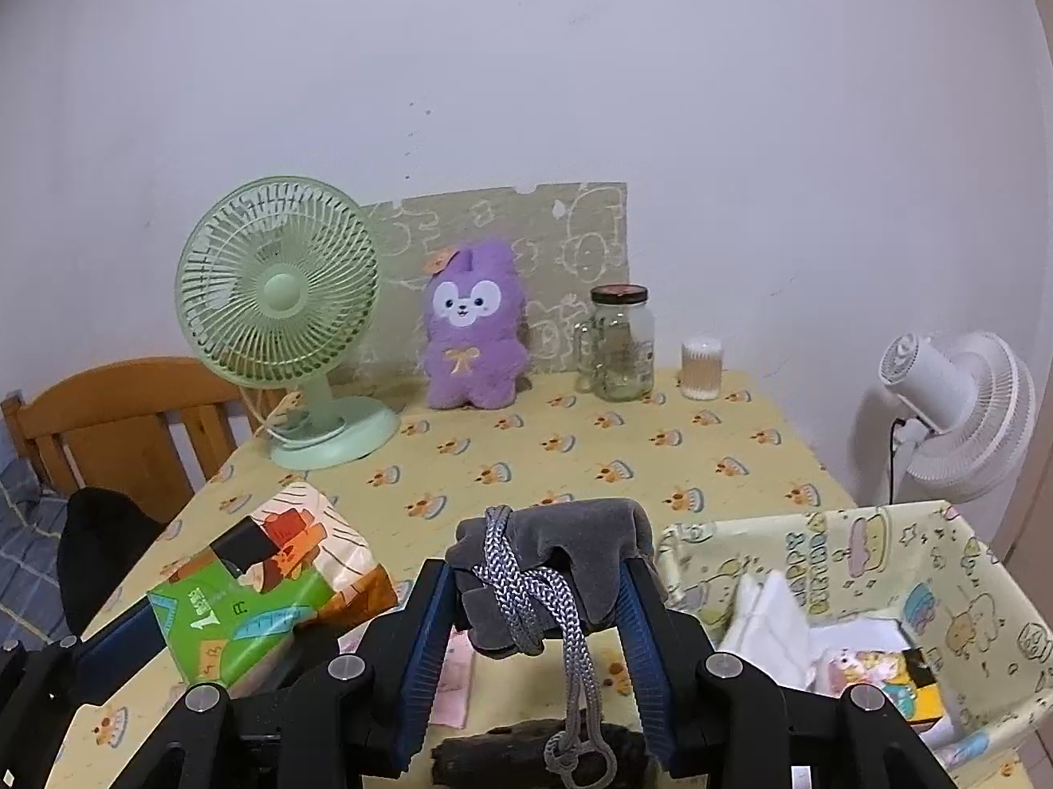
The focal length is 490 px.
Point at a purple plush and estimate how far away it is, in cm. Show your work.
Position in the image: (470, 335)
Opposite edges: (425, 323), (522, 323)
Size in the image = 522 - 425 = 97 px
True size ≈ 12.7 cm
Distance from the camera = focal length · true size / size in the image = 490 · 12.7 / 97 = 64.2 cm
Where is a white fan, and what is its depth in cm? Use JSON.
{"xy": [952, 411], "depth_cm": 53.8}
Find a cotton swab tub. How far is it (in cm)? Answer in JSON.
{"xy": [701, 371], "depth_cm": 59.9}
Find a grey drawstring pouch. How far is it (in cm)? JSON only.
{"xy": [562, 547], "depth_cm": 11.3}
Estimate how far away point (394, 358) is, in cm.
72.3
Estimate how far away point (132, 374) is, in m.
0.686
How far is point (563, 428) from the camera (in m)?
0.569
